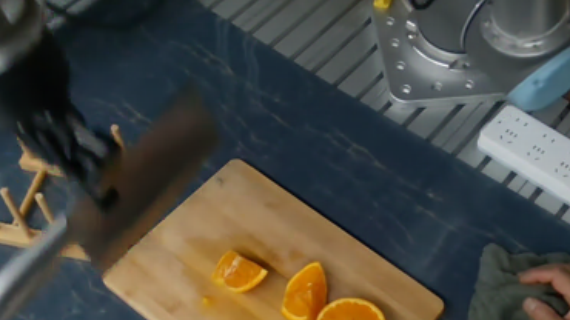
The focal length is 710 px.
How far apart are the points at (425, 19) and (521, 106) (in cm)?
19.7
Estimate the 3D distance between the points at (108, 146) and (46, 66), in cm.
6.8
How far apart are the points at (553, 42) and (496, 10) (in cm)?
8.2
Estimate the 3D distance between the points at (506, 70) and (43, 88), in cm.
57.7
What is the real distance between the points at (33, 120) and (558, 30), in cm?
57.9
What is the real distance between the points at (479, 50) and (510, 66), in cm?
6.6
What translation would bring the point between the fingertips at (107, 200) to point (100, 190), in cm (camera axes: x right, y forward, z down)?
0.3, -2.7, -0.7
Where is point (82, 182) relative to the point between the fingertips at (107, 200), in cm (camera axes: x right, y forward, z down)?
-0.8, -4.3, -1.1
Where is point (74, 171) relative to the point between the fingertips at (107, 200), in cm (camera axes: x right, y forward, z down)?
-1.0, -5.3, -1.9
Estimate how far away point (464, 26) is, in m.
0.916
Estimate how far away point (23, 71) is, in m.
0.476
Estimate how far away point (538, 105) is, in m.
0.903
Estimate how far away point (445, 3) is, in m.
0.930
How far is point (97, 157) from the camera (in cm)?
51.9
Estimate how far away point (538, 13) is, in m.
0.767
